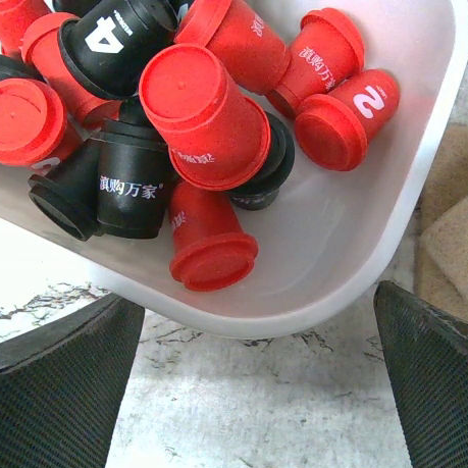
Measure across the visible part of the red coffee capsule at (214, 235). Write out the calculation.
Real size ≈ 2.9 cm
Edge pixels: (173, 237), (248, 234)
Size in pixels = √((248 − 173)² + (237 − 234)²) = 75 px
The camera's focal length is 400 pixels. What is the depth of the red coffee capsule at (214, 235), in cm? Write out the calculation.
Depth = focal length × real size / size in pixels = 400 × 2.9 / 75 = 15.5 cm
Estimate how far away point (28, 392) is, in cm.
7.6
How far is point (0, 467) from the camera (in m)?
0.070
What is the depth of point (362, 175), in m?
0.184
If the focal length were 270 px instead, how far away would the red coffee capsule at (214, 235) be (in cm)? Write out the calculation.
Depth = focal length × real size / size in pixels = 270 × 2.9 / 75 = 10.4 cm
